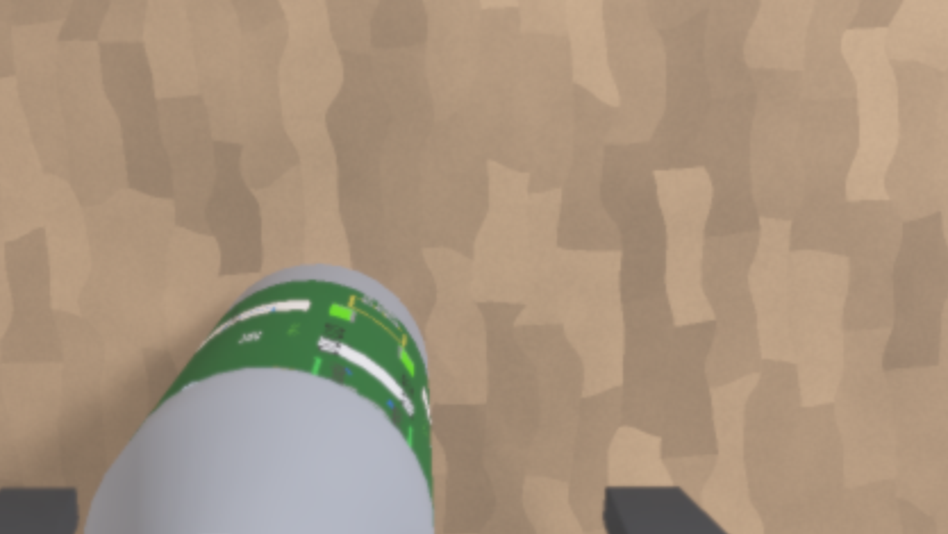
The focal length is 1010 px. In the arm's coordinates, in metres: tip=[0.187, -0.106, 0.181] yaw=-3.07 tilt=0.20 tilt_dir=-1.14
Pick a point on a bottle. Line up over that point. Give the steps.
Bottle: pixel (262, 526)
Where the gripper would land: (379, 275)
Offset right in the picture ≈ -0.008 m
Offset up in the picture ≈ -0.005 m
Picture right, in the arm's axes = (cos(yaw), sin(yaw)) = (cos(-3.07), sin(-3.07)) = (-0.997, -0.072)
Picture up, in the arm's axes = (-sin(yaw), cos(yaw)) = (0.072, -0.997)
Move = offset right × picture right + offset up × picture up = -0.008 × (-0.997, -0.072) + (-0.005) × (0.072, -0.997) = (0.008, 0.006) m
Target = tip + move = (0.187, -0.106) + (0.008, 0.006) = (0.195, -0.100) m
Length of the move = √(0.008² + 0.006²) = 0.010 m
Already lined up (within 0.02 m)? 0.010 < 0.02, so yes
